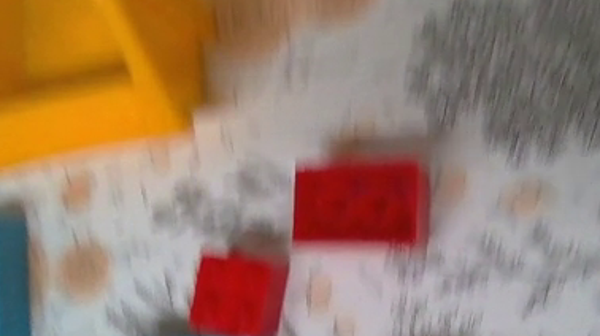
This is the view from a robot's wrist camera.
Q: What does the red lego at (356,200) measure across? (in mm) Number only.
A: 30
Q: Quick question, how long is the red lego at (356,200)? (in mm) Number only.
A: 50
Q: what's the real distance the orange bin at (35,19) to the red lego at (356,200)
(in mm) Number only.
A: 209
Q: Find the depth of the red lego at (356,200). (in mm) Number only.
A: 227
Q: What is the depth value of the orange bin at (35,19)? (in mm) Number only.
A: 312
